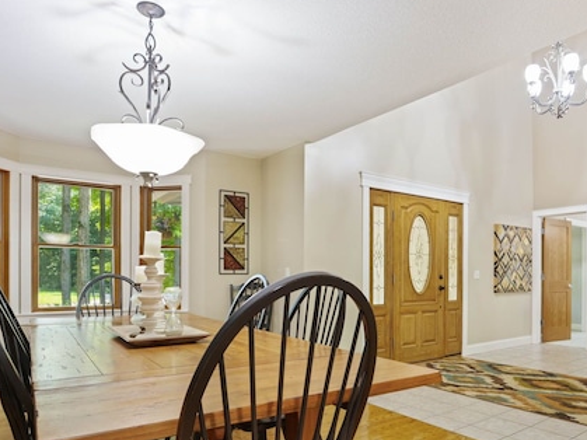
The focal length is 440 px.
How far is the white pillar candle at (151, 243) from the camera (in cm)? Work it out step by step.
Opposite edges: (152, 230), (152, 256)
Actual size ≈ 11.6 cm
Size in the image = 256 − 230 = 26 px
Depth = focal length × actual size / size in the image = 440 × 11.6 / 26 = 196.3 cm
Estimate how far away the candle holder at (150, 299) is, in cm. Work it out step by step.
Opposite edges: (153, 255), (149, 333)
Actual size ≈ 35.3 cm
Size in the image = √((153 − 149)² + (333 − 255)²) = 78 px
Depth = focal length × actual size / size in the image = 440 × 35.3 / 78 = 199.1 cm
